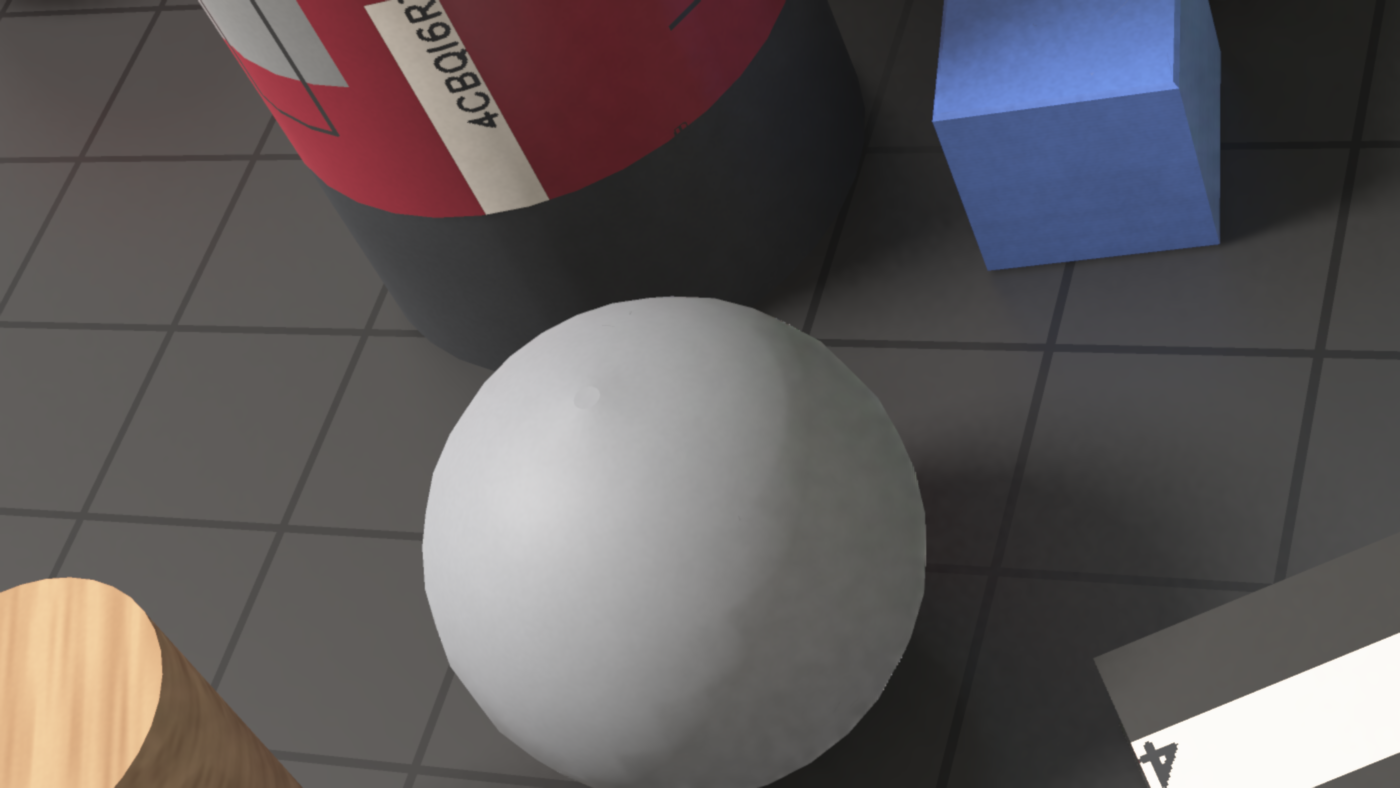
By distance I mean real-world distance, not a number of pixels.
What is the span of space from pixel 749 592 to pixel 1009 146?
9.6 cm

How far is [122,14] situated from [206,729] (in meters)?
0.24

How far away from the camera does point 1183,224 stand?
1.241 ft

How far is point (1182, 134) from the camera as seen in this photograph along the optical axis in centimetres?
36.3

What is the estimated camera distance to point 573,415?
311 millimetres

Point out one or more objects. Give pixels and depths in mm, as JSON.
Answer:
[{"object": "block", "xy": [1081, 126], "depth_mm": 364}]

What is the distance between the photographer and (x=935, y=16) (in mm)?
432

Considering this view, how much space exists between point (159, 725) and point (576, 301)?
11.7 centimetres

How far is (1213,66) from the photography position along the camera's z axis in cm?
39.4

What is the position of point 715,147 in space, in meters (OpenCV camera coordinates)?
(0.002, -0.037, 0.382)

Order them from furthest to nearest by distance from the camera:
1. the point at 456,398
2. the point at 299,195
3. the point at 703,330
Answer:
the point at 299,195 → the point at 456,398 → the point at 703,330

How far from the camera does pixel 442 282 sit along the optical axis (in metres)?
0.40

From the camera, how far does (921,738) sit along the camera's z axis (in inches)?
13.63

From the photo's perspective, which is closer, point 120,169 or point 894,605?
point 894,605

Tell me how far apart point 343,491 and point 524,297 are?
4.6cm

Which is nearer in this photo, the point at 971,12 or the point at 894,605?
the point at 894,605

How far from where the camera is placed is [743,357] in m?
0.32

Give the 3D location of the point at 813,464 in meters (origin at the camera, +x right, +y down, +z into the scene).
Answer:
(0.014, 0.009, 0.311)
